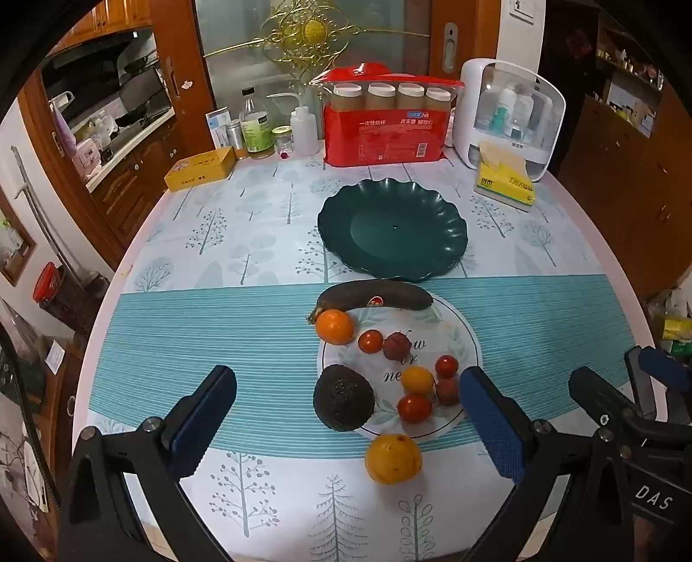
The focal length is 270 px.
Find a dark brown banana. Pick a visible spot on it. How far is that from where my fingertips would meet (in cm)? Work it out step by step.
Where the fingertips would meet: pixel (344, 362), depth ≈ 13.1 cm
Dark brown banana: pixel (363, 293), depth ≈ 32.5 cm
Forward = object depth - fingertip depth = 32.5 - 13.1 = 19.4 cm
Right of the fingertips ≈ 2.4 cm
Down from the fingertips ≈ -3.4 cm
Straight-line distance = √(forward² + right² + down²) = √(19.4² + 2.4² + (-3.4)²) = 19.8 cm
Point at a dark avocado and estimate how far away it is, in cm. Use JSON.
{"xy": [342, 397], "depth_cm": 22.8}
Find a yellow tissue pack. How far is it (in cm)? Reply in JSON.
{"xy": [503, 180], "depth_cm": 44.3}
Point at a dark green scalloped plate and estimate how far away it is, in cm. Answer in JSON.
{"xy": [390, 229], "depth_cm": 42.1}
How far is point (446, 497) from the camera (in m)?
0.21
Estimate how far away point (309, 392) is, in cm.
28.6
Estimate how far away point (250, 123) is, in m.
0.52
